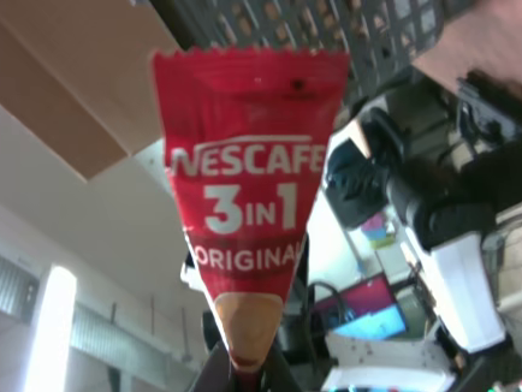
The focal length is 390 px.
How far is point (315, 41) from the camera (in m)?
0.368
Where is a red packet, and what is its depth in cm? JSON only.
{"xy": [249, 100], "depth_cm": 5.7}
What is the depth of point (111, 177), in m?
2.206
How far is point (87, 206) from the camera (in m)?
2.272
